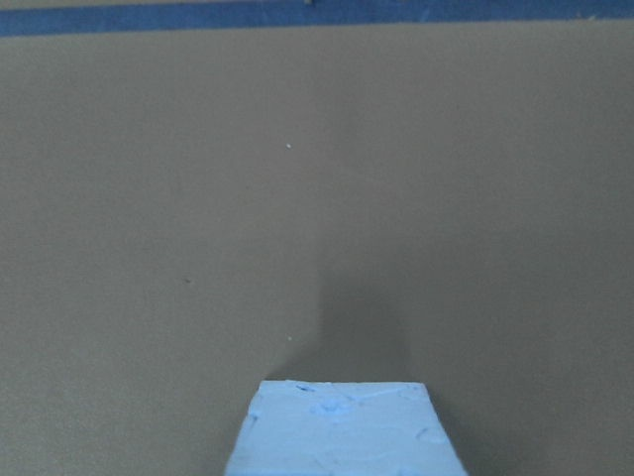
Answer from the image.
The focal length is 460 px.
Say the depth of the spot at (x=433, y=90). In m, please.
0.170 metres
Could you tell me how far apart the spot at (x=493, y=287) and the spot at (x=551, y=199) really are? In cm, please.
3.8 centimetres
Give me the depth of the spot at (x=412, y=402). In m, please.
0.156 metres
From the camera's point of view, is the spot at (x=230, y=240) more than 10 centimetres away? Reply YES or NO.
YES
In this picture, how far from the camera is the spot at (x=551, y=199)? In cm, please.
17.0 centimetres
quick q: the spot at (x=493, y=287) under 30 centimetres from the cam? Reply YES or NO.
YES
